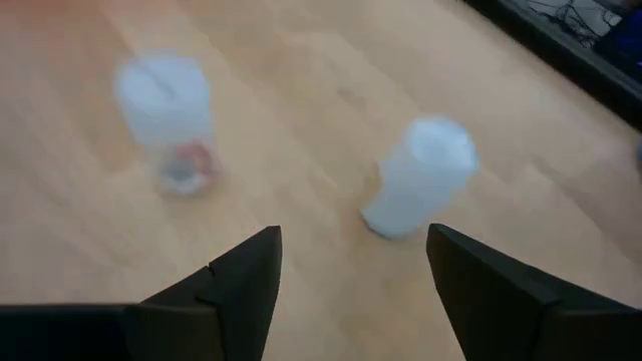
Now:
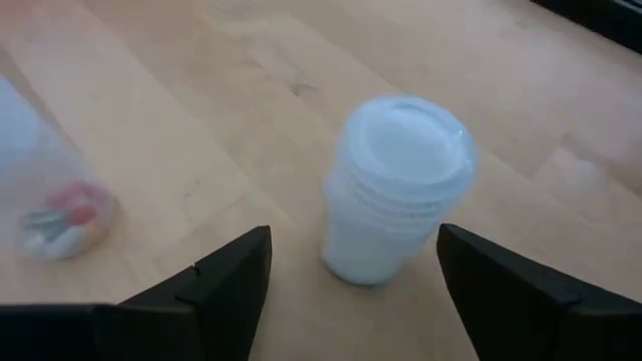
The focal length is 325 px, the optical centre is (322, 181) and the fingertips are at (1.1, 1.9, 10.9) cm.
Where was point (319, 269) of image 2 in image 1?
[358, 222]
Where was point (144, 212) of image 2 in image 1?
[240, 174]
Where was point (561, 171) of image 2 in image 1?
[528, 182]
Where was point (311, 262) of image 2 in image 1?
[353, 216]
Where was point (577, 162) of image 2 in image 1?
[540, 176]
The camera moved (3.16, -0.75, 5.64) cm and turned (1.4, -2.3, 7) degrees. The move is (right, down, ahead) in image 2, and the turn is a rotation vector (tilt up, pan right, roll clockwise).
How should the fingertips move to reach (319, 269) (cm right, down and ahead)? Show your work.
Same point in image 1: (358, 222)
Lens distortion: small
Corrected for the turn = (358, 222) rotated by (-1.4, 2.3, -7) degrees = (377, 225)
Disparity in x = 377 - 319 = 58 px
Pixels from centre = 377 - 322 = 55 px
Depth = (focal length * move right - pixels from centre * move ahead) / disparity = (325 * 3.16 - 55 * 5.64) / 58 = (1027 - 310.2) / 58 = 716.8 / 58 = 12.4 cm
Right of the camera = (x - centre x) * depth / focal length = (319 - 322) * 12.4 / 325 = -0.1 cm
Down from the camera = (y - centre y) * depth / focal length = (269 - 181) * 12.4 / 325 = 3.4 cm
From the fingertips = (right, down, depth) - fingertips = (-0.1, 3.4, 12.4) - (1.1, 1.9, 10.9) = (-1.2, 1.5, 1.5) cm
If I closed now, would that point be between the fingertips? no
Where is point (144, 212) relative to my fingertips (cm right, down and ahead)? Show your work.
Same point in image 1: (240, 174)
Lens distortion: small
Corrected for the turn = (240, 174) rotated by (-1.4, 2.3, -7) degrees = (254, 191)
Disparity in x = 254 - 144 = 110 px
Pixels from centre = 254 - 322 = -68 px
Depth = (focal length * move right - pixels from centre * move ahead) / disparity = (325 * 3.16 - (-68) * 5.64) / 110 = (1027 - (-383.52)) / 110 = 1410.52 / 110 = 12.8 cm
Right of the camera = (x - centre x) * depth / focal length = (144 - 322) * 12.8 / 325 = -7.0 cm
Down from the camera = (y - centre y) * depth / focal length = (212 - 181) * 12.8 / 325 = 1.2 cm
From the fingertips = (right, down, depth) - fingertips = (-7.0, 1.2, 12.8) - (1.1, 1.9, 10.9) = (-8.1, -0.7, 1.9) cm
If I closed now, would that point be between the fingertips? no
